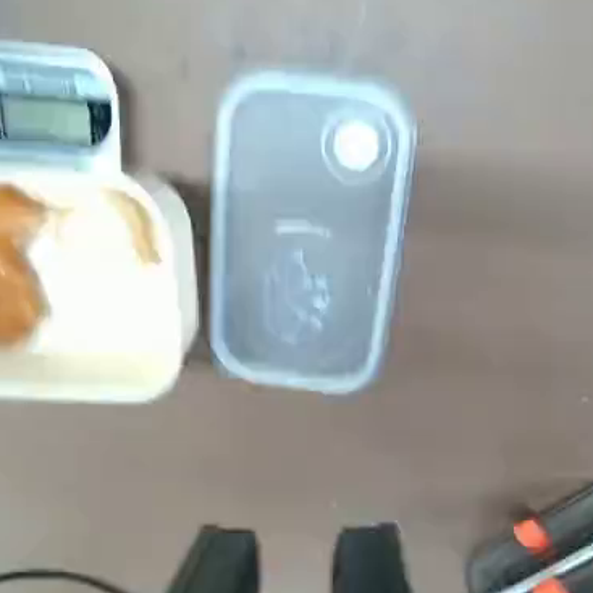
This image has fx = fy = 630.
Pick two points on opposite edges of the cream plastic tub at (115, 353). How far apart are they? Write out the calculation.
Real size ≈ 12.3 cm
Opposite edges: (2, 397), (9, 165)
Apparent size = √((9 - 2)² + (397 - 165)²) = 232 px
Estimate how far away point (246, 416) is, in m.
0.438
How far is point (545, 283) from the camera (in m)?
0.378
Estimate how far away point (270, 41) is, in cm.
34.1
